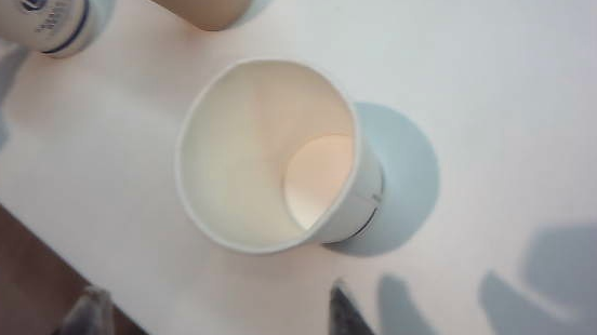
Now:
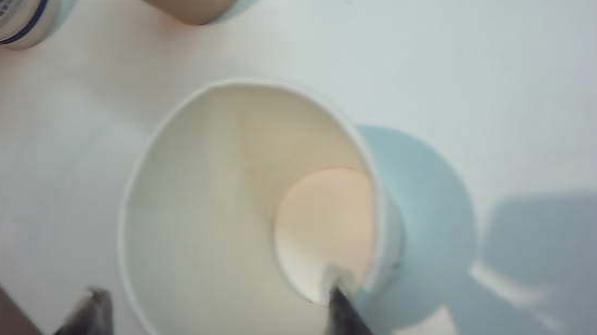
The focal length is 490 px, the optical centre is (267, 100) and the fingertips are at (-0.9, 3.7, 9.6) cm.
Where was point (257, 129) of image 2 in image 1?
[270, 97]
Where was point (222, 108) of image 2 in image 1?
[248, 80]
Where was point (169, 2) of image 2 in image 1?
[192, 13]
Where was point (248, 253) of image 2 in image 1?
[263, 196]
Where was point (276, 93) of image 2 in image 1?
[289, 67]
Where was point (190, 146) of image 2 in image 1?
[222, 109]
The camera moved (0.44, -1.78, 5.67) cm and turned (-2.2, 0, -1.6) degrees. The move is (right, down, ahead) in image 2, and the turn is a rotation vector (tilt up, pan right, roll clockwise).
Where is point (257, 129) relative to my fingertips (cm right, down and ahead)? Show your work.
In image 1: (270, 97)
Lens distortion: small
Without the rotation = (270, 97) rotated by (2.2, 0, 1.6) degrees = (270, 78)
Disparity in y = 78 - 129 = -51 px
Pixels from centre = 78 - 100 = -22 px
Depth = (focal length * move down - pixels from centre * move ahead) / disparity = (490 * (-1.78) - (-22) * 5.67) / (-51) = (-872.2 - (-124.74)) / (-51) = -747.46 / (-51) = 14.7 cm
Right of the camera = (x - centre x) * depth / focal length = (257 - 267) * 14.7 / 490 = -0.3 cm
Down from the camera = (y - centre y) * depth / focal length = (129 - 100) * 14.7 / 490 = 0.9 cm
From the fingertips = (right, down, depth) - fingertips = (-0.3, 0.9, 14.7) - (-0.9, 3.7, 9.6) = (0.6, -2.8, 5.1) cm
Is that point where the fingertips would close? no
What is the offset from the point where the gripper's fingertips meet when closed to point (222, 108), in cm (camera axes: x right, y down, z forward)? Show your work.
In image 1: (248, 80)
Lens distortion: small
Without the rotation = (248, 80) rotated by (2.2, 0, 1.6) degrees = (249, 61)
Disparity in y = 61 - 108 = -47 px
Pixels from centre = 61 - 100 = -39 px
Depth = (focal length * move down - pixels from centre * move ahead) / disparity = (490 * (-1.78) - (-39) * 5.67) / (-47) = (-872.2 - (-221.13)) / (-47) = -651.07 / (-47) = 13.9 cm
Right of the camera = (x - centre x) * depth / focal length = (222 - 267) * 13.9 / 490 = -1.3 cm
Down from the camera = (y - centre y) * depth / focal length = (108 - 100) * 13.9 / 490 = 0.2 cm
From the fingertips = (right, down, depth) - fingertips = (-1.3, 0.2, 13.9) - (-0.9, 3.7, 9.6) = (-0.4, -3.5, 4.3) cm
Is that point where the fingertips would close? no
